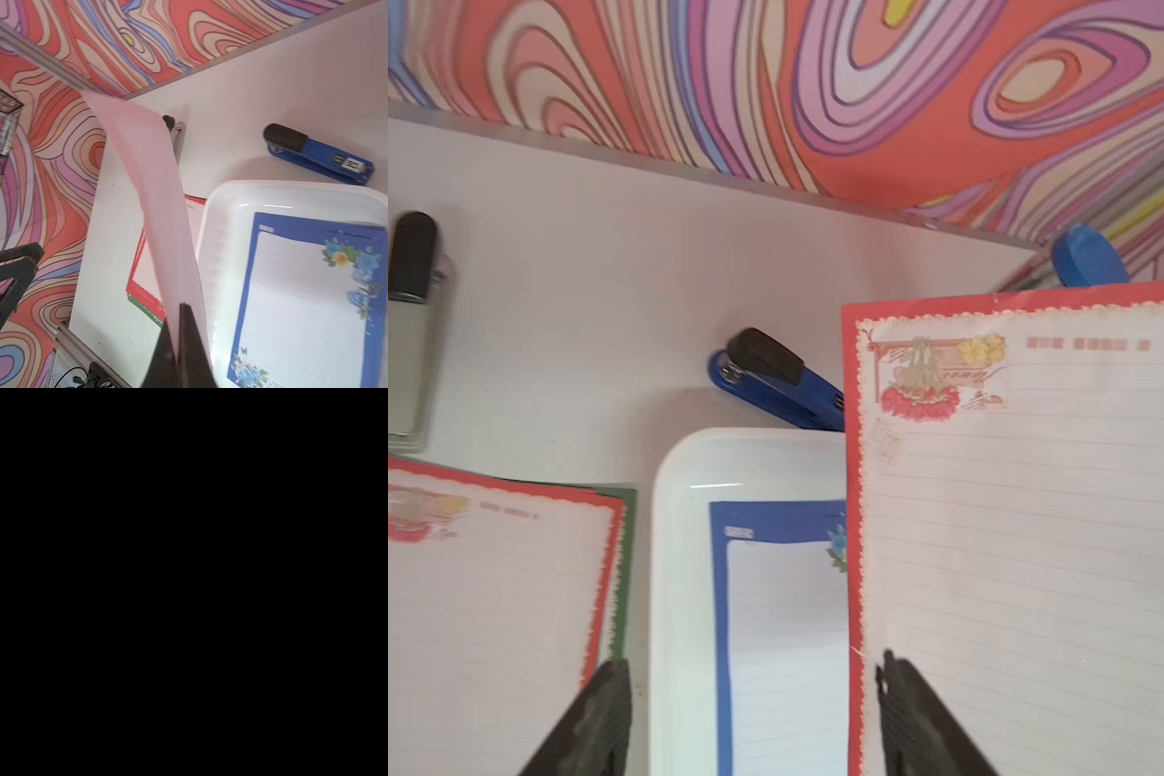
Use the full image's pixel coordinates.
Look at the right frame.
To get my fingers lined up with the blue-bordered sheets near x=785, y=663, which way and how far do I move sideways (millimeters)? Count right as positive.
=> 26
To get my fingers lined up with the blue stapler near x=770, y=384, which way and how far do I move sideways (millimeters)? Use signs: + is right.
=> 17
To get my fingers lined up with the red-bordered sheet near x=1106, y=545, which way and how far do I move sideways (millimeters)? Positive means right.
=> 131
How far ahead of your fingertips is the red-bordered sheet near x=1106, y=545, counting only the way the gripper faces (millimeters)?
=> 82
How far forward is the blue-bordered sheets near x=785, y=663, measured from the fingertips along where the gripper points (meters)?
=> 0.199
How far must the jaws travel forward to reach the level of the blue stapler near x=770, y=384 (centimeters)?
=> 34.6
